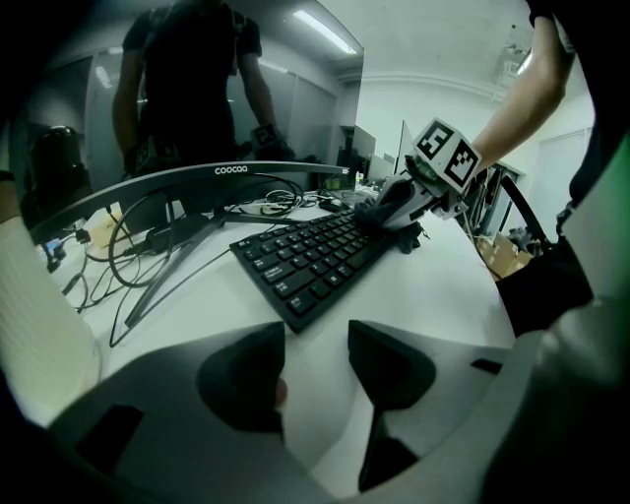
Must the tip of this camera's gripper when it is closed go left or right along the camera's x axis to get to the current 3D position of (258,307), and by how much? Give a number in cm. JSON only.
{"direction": "left", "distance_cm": 5.9}

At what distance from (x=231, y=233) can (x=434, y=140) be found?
1.133ft

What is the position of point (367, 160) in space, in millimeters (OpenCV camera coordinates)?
(385, -655, 954)

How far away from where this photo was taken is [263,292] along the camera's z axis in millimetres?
130

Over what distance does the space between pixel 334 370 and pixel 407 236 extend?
0.808 ft

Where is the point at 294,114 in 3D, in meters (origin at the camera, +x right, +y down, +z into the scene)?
(-0.033, -0.223, 0.191)

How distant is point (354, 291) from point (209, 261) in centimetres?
18.3

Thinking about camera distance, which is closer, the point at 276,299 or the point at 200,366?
the point at 200,366

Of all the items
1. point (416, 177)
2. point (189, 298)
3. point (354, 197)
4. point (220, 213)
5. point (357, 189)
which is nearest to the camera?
point (189, 298)

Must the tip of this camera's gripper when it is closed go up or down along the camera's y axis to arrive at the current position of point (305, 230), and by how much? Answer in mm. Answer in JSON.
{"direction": "up", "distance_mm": 83}

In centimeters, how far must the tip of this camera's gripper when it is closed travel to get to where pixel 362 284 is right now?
7.2

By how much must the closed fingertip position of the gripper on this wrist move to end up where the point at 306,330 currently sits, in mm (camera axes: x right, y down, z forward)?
(-15, 11, 1)

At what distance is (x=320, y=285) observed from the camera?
0.142 m

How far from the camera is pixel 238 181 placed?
0.330 meters

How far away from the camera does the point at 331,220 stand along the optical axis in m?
0.270

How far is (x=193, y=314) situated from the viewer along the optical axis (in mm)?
105

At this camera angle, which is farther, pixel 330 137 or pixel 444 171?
pixel 330 137

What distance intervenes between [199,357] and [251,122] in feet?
0.797

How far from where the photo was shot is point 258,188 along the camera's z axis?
0.385m

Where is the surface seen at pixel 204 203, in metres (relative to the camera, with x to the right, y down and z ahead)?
(-0.250, -0.108, 0.283)

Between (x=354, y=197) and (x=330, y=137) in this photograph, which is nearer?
(x=330, y=137)

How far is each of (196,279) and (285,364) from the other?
135mm

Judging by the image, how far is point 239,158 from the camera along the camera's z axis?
0.164m

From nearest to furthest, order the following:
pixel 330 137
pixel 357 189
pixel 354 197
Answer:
pixel 330 137, pixel 354 197, pixel 357 189

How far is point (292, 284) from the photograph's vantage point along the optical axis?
0.136 meters

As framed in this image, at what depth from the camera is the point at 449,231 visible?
415mm

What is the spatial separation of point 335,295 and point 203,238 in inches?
8.02
